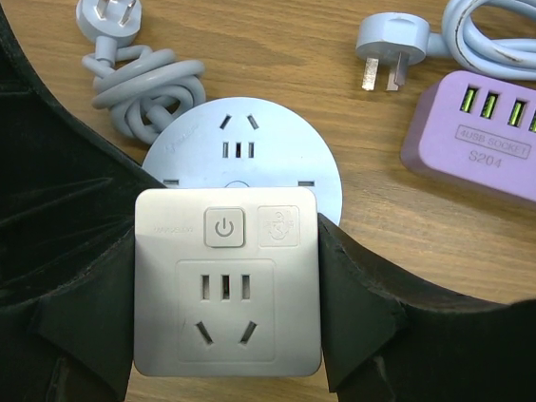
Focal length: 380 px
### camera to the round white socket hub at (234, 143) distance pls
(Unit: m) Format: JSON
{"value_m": 0.18}

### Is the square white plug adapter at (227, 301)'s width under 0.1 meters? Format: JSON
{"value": true}

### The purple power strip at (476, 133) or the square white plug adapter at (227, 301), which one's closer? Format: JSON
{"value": "square white plug adapter"}

